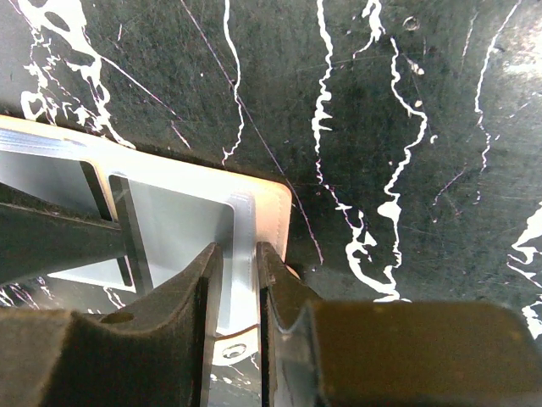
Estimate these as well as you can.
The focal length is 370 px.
what depth is the surface at (526,268) at
Report lengths in centimetres. Answer in JSON. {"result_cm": 11.5}
Who's closer to the camera, the surface at (185,117) or the surface at (91,330)? Answer in JSON. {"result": "surface at (91,330)"}
Distance of the surface at (312,128) from the lens (centimetres)? Answer in JSON. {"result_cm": 11.1}
what is distance of the surface at (322,163) to the camera
Report lengths in centimetres. Answer in JSON. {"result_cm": 11.8}
The surface at (434,60) closer than 20 cm to the lens? Answer in JSON. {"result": true}
Estimate how far from the lens the surface at (444,195) is. Report lengths in centimetres. Answer in JSON. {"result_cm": 10.9}
how far is it the surface at (444,195) to the surface at (91,330)
Report lengths in centimetres. Answer in JSON. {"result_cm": 10.1}
So how far is the surface at (312,128) from the surface at (434,60) (centimetres)? Answer in JSON. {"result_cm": 3.6}
